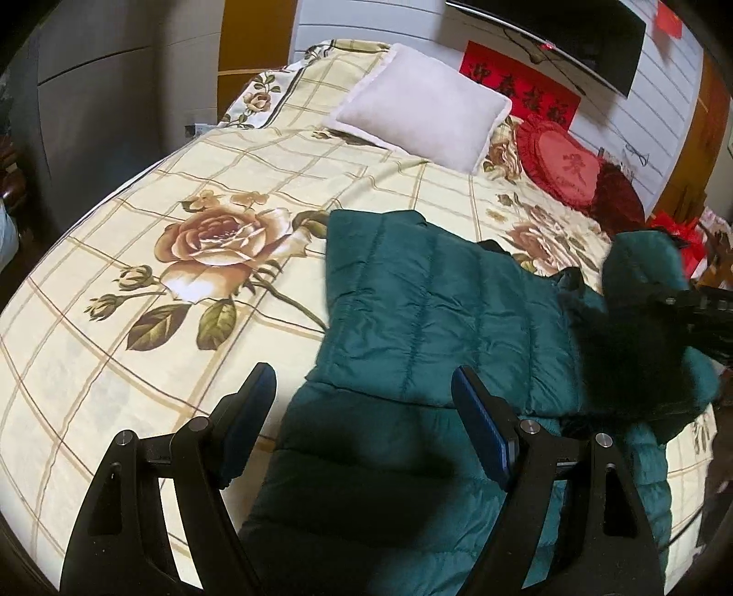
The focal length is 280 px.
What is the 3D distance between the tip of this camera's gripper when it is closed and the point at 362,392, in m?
0.048

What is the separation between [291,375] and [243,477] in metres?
0.085

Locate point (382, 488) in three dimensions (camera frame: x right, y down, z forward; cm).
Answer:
(1.1, 10.6, 13.4)

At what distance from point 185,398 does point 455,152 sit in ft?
2.293

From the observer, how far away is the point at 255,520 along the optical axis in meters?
0.111

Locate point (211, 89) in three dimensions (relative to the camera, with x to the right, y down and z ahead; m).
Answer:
(-0.691, -0.963, 0.886)

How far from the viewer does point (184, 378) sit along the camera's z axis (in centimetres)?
17.9

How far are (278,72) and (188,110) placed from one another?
779mm

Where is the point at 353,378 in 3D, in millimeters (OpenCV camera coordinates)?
(-6, 50, 174)

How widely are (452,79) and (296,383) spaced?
0.821m

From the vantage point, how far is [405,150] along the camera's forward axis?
600mm

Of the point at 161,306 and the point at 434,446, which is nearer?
the point at 434,446

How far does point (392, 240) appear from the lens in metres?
0.237

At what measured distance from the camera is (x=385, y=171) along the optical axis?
0.455 metres

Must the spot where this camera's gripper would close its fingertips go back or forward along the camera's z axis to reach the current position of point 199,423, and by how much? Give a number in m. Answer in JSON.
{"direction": "back", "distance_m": 0.060}

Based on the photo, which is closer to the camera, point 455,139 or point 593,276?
point 593,276

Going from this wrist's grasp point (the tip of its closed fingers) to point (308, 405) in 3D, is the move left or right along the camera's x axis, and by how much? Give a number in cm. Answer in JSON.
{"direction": "left", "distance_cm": 3.3}

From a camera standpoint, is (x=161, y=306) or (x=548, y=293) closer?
(x=161, y=306)

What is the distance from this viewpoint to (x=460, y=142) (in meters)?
0.587

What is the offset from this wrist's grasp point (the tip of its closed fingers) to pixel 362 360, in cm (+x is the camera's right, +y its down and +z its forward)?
(0.0, 0.4, 4.7)

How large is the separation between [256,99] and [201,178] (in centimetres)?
46.0

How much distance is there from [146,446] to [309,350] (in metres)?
0.162

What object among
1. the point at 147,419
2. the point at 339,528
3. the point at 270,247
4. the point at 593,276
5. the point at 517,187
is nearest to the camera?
the point at 339,528

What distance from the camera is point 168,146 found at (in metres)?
1.099

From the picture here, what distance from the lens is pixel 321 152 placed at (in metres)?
0.508

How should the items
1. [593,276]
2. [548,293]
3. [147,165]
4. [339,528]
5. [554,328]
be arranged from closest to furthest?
[339,528]
[554,328]
[548,293]
[593,276]
[147,165]

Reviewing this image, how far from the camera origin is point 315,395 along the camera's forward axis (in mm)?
169
